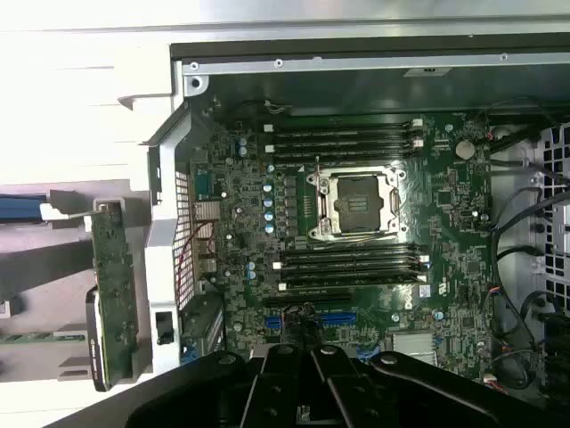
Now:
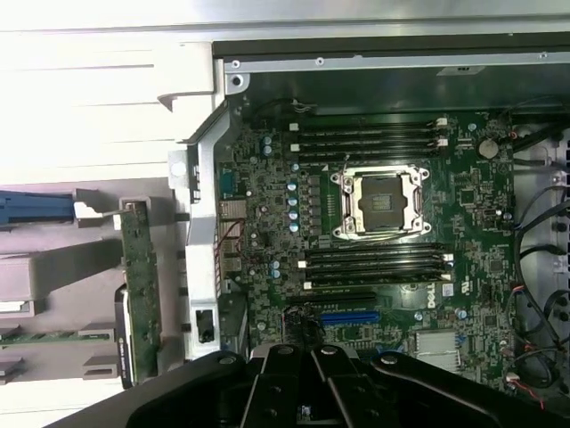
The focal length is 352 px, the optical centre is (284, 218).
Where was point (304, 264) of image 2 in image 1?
[279, 265]
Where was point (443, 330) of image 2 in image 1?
[419, 331]
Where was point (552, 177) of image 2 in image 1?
[530, 178]
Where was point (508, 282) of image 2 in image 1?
[486, 283]
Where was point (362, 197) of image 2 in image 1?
[338, 198]
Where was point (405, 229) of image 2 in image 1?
[382, 230]
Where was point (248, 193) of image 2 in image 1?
[223, 195]
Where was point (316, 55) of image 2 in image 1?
[275, 57]
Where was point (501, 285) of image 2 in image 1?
[479, 286]
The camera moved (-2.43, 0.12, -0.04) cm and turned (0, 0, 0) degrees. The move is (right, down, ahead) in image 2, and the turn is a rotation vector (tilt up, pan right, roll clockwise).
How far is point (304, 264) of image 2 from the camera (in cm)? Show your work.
Match in image 1: (279, 265)
Lens distortion: small
With the camera's turn undone = (279, 265) rotated by (0, 0, 0) degrees = (279, 265)
Parallax in x = 279 - 304 = -25 px
Pixels from centre = 279 - 284 = -5 px
Depth = (focal length * move right - pixels from centre * move ahead) / parallax = (352 * (-2.43) - (-5) * (-0.04)) / (-25) = (-855.36 - 0.2) / (-25) = -855.56 / (-25) = 34.2 cm
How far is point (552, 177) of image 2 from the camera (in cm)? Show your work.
Match in image 1: (530, 178)
Lens distortion: small
With the camera's turn undone = (530, 178) rotated by (0, 0, 0) degrees = (530, 178)
Parallax in x = 530 - 552 = -22 px
Pixels from centre = 530 - 284 = 246 px
Depth = (focal length * move right - pixels from centre * move ahead) / parallax = (352 * (-2.43) - 246 * (-0.04)) / (-22) = (-855.36 - (-9.84)) / (-22) = -845.52 / (-22) = 38.4 cm
